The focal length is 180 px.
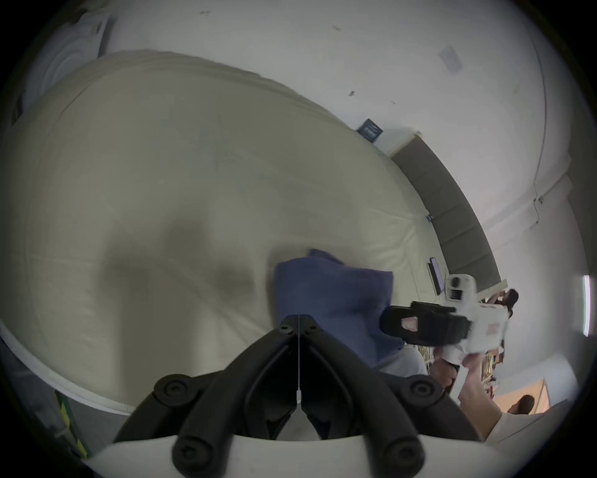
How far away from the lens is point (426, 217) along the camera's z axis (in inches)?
32.92

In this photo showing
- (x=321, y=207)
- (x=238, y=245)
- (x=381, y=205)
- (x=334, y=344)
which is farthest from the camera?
(x=381, y=205)

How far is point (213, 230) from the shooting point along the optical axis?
0.20m

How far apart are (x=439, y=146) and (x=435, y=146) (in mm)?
63

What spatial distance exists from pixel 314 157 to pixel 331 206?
0.16 metres

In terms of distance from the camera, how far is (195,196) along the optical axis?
200mm

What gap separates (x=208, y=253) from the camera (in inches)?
7.21

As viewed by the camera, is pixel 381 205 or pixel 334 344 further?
pixel 381 205

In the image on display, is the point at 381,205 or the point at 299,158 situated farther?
the point at 381,205

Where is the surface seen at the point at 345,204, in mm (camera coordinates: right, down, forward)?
(109, -82, 396)

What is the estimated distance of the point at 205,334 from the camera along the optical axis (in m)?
0.15

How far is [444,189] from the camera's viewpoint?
0.81 m

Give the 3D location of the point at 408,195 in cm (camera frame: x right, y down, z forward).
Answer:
(59.8, -24.3, 82.7)

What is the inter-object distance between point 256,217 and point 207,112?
281 mm

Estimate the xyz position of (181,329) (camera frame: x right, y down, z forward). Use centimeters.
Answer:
(-11.5, 8.8, 13.5)

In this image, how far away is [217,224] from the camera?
204mm

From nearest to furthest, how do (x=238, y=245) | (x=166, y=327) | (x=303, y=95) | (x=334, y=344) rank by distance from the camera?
(x=334, y=344) < (x=166, y=327) < (x=238, y=245) < (x=303, y=95)

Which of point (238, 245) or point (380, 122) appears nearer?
point (238, 245)

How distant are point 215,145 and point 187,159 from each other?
63mm

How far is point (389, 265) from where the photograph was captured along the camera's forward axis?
404mm

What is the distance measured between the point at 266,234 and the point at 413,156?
4.299 ft

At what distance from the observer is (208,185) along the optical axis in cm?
21.9

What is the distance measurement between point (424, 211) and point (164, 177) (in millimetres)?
1120
